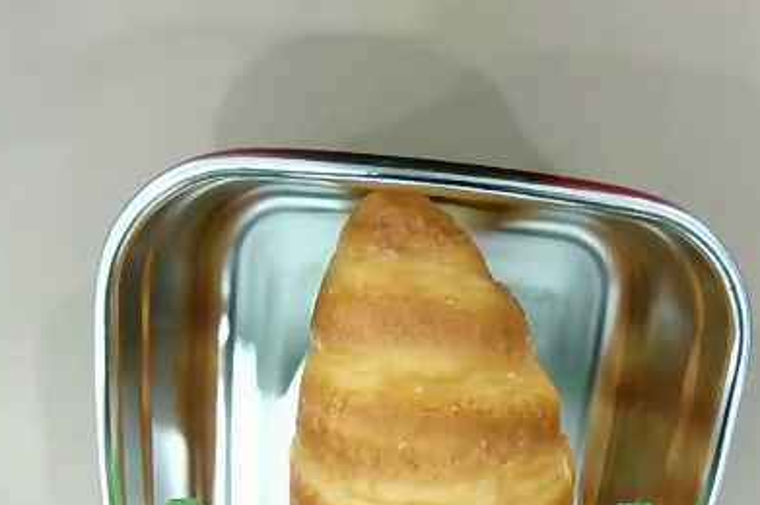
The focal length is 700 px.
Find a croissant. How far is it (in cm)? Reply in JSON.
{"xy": [422, 451], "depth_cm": 13.8}
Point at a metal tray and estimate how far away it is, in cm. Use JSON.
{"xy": [160, 410], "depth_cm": 15.6}
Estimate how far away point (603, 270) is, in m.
0.177
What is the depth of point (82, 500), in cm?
19.8
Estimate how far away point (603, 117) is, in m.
0.171
